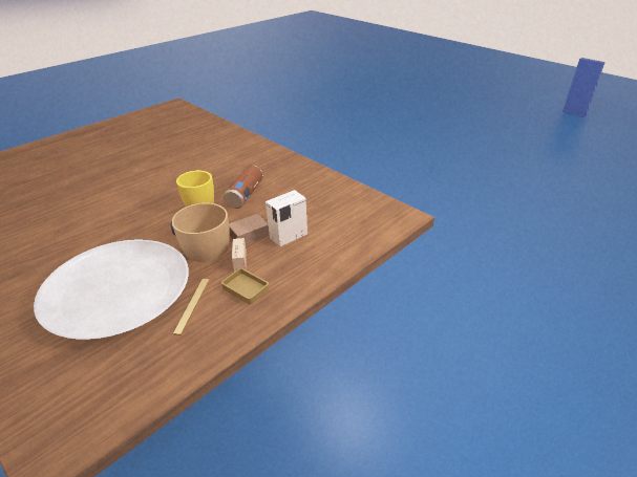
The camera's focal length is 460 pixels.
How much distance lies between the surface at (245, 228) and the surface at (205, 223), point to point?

92mm.

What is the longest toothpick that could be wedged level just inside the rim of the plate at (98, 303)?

266mm.

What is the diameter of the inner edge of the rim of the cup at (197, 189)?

71mm.

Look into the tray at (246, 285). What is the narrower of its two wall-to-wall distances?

50mm.

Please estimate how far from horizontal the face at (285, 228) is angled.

90 deg.

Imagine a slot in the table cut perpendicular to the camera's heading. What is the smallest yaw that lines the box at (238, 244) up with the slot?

84 deg.

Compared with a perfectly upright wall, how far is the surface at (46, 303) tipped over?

65 deg.

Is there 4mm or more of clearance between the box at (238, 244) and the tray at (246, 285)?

Yep.

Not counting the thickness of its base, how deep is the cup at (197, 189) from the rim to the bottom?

87mm.

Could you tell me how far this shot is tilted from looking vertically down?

53 deg.

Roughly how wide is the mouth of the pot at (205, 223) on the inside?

106mm.

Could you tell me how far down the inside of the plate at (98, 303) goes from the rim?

17mm.

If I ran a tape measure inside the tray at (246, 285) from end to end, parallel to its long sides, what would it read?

74mm.

